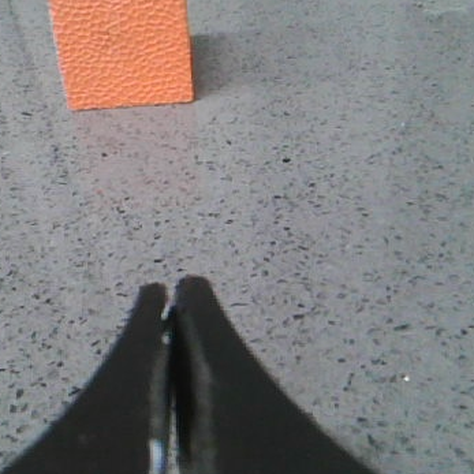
**Question:** The gripper needs to line up with the orange block; what side-to-side move does that take?
**Answer:** Left by 26 mm

**Question:** tell me up or down in the wrist image to point at the orange block
**Answer:** Up

**Question:** How much distance separates the camera from the orange block?
**Answer:** 292 mm

